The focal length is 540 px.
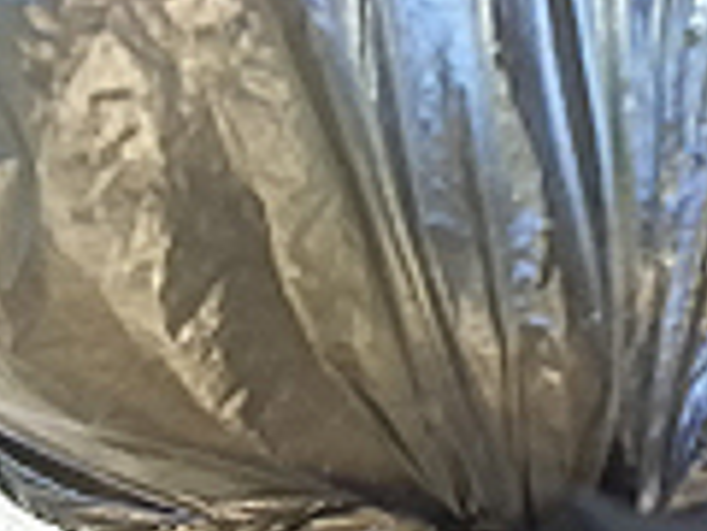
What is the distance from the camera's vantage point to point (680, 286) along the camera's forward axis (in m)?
0.115

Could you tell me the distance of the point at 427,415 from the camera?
123 mm

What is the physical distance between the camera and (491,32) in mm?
120

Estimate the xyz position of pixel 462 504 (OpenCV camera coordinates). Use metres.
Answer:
(0.026, 0.057, 0.126)

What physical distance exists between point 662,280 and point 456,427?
5.8 centimetres

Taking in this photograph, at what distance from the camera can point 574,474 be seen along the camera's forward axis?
0.117 meters

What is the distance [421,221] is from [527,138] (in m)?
0.031

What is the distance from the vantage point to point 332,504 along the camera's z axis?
0.142 metres

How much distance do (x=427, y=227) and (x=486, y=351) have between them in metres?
0.031

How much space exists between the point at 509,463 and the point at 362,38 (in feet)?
0.335

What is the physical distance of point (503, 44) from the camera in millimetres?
120

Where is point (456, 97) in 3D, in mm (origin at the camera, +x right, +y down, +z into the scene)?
(23, -38, 118)

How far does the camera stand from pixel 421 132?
0.119 metres

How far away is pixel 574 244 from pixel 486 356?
3.2 centimetres

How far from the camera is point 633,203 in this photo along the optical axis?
0.114 m

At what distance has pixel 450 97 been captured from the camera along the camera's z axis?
0.388 feet

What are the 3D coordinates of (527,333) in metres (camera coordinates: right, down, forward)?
(0.039, 0.015, 0.116)
